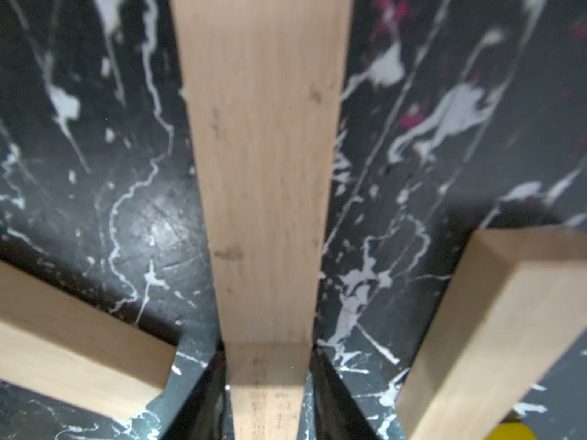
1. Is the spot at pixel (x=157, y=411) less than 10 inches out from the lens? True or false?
True
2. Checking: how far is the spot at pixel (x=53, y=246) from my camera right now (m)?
Depth: 0.064 meters.
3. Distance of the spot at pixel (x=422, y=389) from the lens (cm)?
I'd estimate 9.3 centimeters.
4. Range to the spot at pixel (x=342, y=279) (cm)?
The spot at pixel (x=342, y=279) sits about 7.8 centimeters away.
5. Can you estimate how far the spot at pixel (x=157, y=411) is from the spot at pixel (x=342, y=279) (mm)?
Roughly 108 millimeters.
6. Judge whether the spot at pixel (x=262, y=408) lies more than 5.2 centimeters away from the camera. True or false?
True
